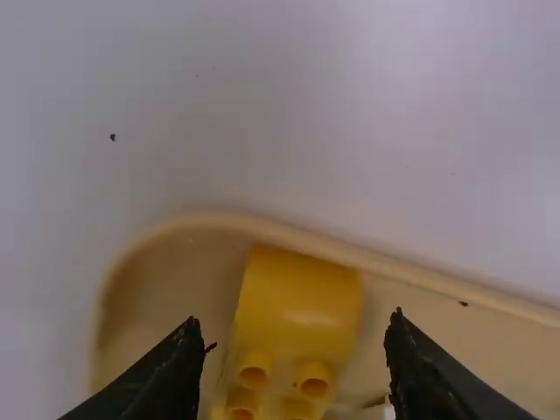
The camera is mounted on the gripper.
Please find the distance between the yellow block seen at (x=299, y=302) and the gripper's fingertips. 0.018 m.
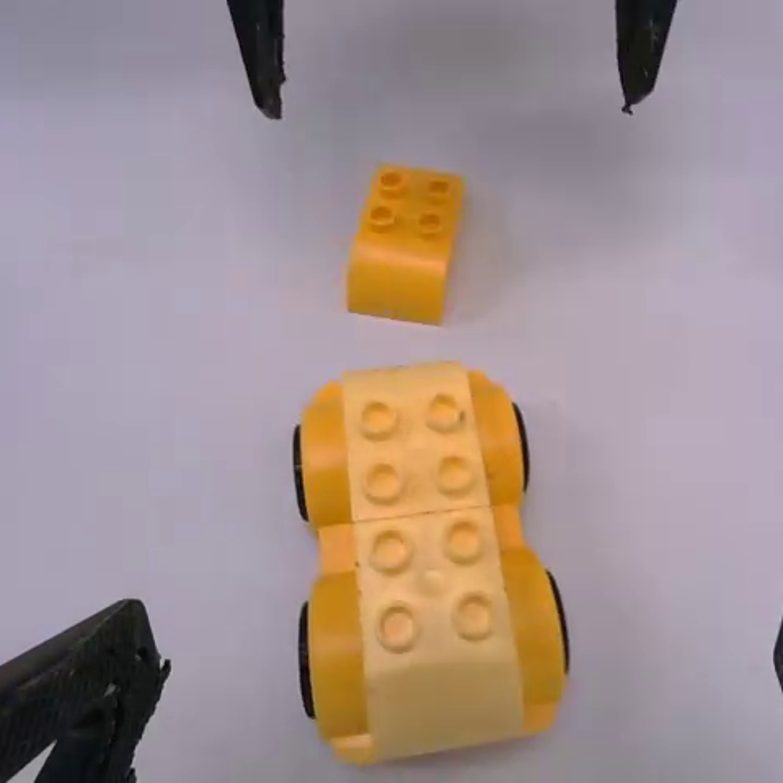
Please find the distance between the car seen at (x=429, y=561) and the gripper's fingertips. 0.047 m.
